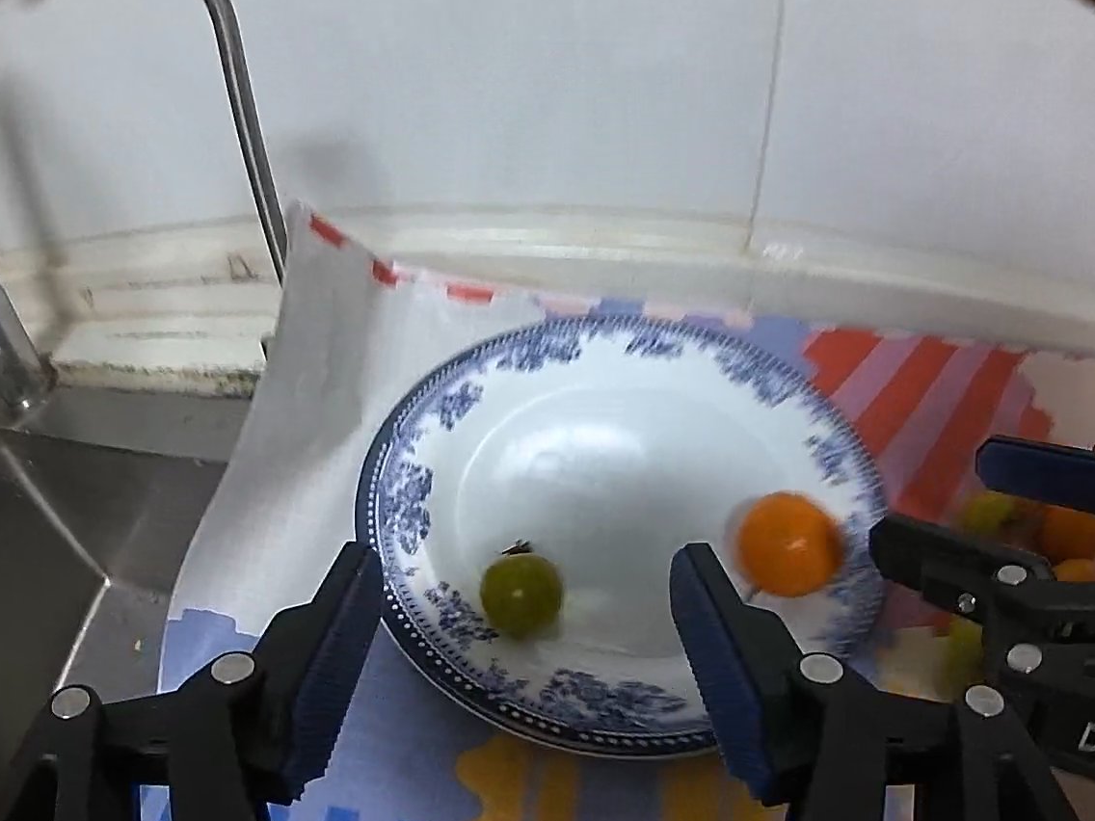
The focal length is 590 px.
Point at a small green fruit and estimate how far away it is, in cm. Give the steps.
Position in the image: (521, 595)
Endpoints: (489, 626), (555, 565)
Size in pixels = sqrt((555 - 489)^2 + (626 - 565)^2) = 90 px
Actual size: about 3.1 cm
Distance = focal length * actual size / size in pixels = 590 * 3.1 / 90 = 20.3 cm
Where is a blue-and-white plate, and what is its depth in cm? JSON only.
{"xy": [438, 424], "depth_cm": 26.6}
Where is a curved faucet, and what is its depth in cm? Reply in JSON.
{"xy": [226, 39], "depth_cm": 16.9}
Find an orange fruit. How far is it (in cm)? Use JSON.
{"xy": [789, 544], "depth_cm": 18.5}
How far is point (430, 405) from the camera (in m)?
0.273
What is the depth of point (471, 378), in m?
0.288
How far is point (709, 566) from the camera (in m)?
0.102
